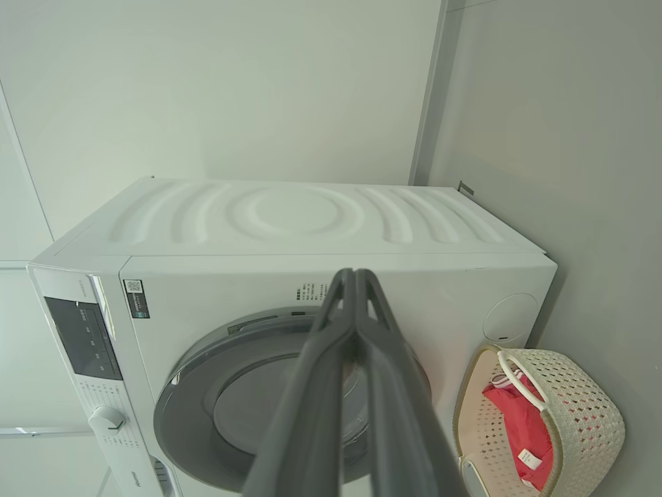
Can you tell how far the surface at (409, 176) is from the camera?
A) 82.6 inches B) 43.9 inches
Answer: B
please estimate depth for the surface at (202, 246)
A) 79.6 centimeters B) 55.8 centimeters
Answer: B
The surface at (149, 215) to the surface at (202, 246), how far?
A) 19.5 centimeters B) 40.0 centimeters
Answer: A
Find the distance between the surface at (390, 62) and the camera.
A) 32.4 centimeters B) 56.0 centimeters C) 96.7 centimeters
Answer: C
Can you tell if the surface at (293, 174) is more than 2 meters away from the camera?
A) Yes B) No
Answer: B
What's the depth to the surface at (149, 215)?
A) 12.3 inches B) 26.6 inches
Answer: B
